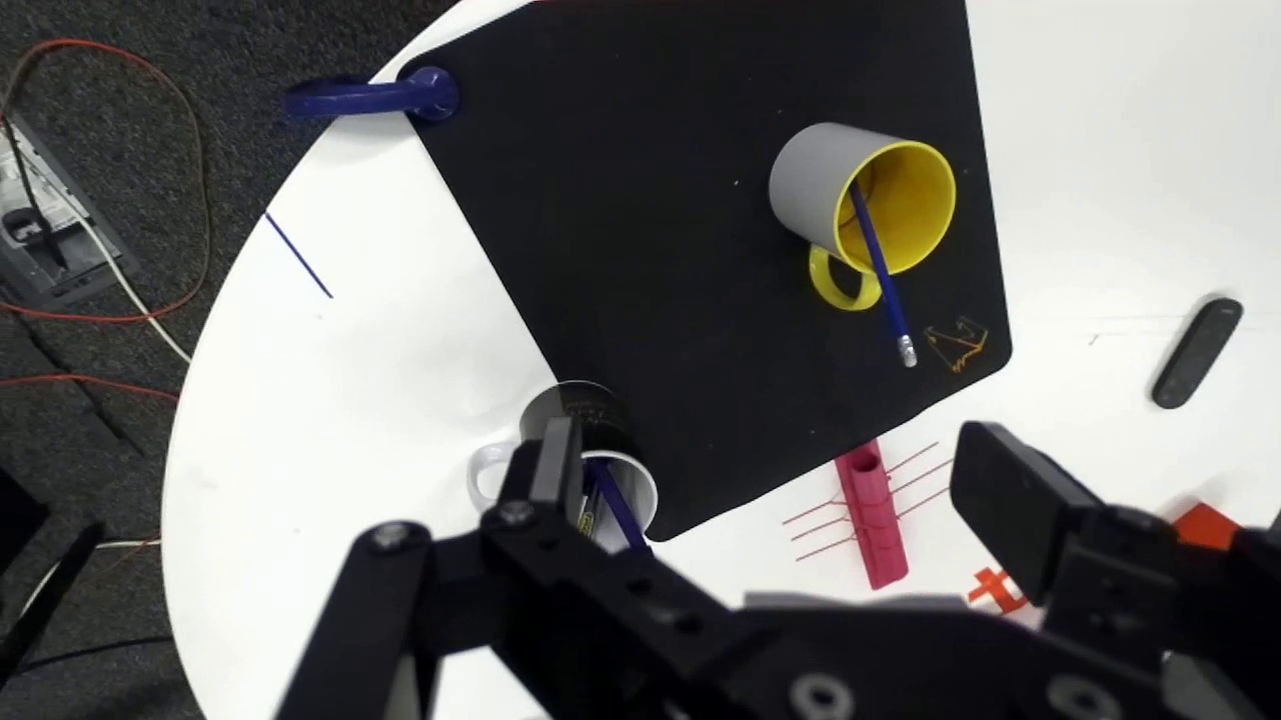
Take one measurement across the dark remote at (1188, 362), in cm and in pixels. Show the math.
Physical span ~ 11.5 cm
Edge pixels: (1161, 406), (1229, 298)
Span in the image = sqrt((1229 - 1161)**2 + (406 - 298)**2) = 128 px
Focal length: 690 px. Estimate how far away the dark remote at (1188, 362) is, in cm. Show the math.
Depth = focal length * physical span / span in the image = 690 * 11.5 / 128 = 62.0 cm
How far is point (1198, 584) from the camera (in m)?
0.107
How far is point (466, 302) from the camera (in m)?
0.475
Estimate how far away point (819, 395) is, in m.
0.581
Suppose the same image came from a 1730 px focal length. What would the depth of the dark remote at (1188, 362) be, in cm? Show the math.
Depth = focal length * physical span / span in the image = 1730 * 11.5 / 128 = 155.4 cm
